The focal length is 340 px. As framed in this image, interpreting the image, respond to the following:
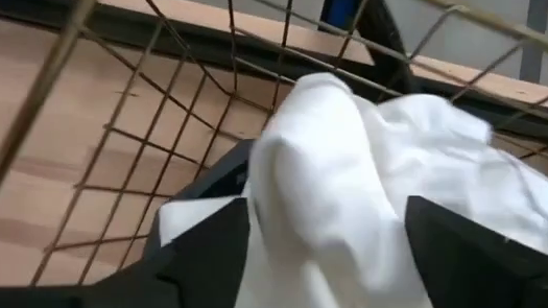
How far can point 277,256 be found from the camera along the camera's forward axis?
4.51 inches

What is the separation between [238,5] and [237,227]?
0.592ft

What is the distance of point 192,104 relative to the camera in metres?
0.218

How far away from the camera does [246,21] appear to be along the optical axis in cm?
22.0

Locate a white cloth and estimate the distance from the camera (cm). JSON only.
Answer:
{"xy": [379, 193], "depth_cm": 10.9}

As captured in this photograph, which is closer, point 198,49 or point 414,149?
point 414,149

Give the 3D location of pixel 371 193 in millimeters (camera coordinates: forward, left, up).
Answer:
(108, -32, -13)

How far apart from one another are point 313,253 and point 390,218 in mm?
27

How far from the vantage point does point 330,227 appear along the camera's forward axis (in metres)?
0.104

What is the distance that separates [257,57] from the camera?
219mm

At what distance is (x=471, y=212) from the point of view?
10.9cm

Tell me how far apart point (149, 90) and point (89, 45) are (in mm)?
51

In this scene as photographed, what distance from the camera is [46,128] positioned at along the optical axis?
22.6 cm

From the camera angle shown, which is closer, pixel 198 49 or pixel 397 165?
pixel 397 165

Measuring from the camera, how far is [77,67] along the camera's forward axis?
0.230 m

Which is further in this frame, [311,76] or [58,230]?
[58,230]

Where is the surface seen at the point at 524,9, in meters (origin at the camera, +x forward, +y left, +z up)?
(1.144, -0.911, 0.524)

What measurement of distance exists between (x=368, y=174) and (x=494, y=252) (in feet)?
0.163
